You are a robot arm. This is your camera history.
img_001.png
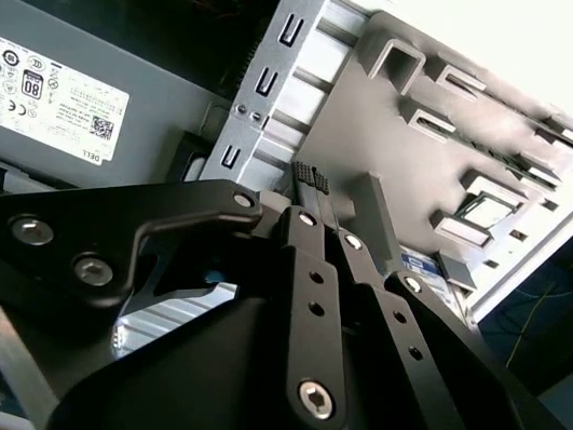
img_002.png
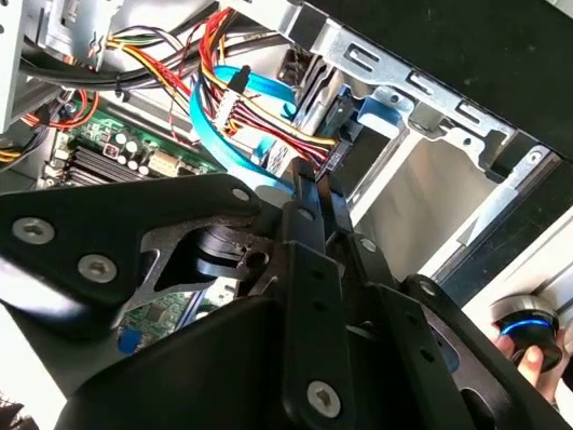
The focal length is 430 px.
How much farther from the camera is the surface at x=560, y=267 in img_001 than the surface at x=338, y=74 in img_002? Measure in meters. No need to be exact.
1.26 m
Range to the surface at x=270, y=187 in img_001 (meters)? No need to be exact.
Around 0.40 m
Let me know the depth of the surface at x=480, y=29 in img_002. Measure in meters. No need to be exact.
Around 0.14 m
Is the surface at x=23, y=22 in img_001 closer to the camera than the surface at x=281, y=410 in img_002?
Nope
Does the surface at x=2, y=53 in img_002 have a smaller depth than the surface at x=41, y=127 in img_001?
Yep
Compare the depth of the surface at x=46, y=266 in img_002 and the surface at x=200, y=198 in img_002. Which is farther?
The surface at x=200, y=198 in img_002
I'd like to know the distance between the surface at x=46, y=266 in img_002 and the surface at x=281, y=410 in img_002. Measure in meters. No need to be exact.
Around 0.04 m
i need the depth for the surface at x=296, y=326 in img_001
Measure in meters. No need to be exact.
Around 0.08 m
